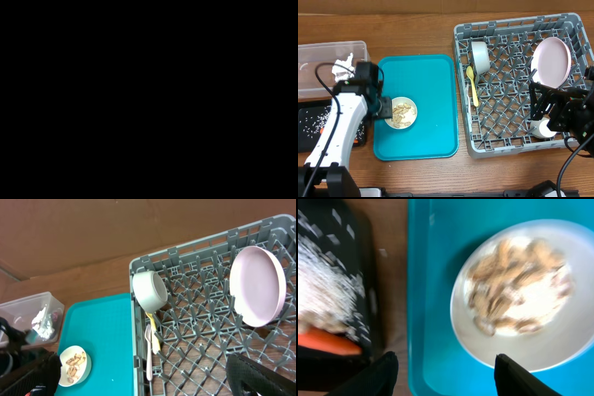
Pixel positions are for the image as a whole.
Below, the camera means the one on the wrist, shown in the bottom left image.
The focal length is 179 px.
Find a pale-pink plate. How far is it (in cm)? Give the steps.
Position in the image: (257, 283)
Edge pixels: (253, 245), (261, 325)
Size in pixels = √((261 - 253)² + (325 - 245)²) = 80 px
Real size ≈ 17.9 cm
Depth = focal length · real size / size in pixels = 179 · 17.9 / 80 = 40.1 cm
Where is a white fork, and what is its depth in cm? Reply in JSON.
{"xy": [148, 355], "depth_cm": 49.8}
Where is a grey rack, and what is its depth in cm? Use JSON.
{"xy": [199, 379], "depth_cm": 44.5}
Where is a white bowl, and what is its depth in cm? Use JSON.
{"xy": [150, 289], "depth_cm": 43.3}
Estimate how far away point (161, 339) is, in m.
0.519
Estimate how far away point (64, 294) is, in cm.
80.5
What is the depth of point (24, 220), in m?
0.677
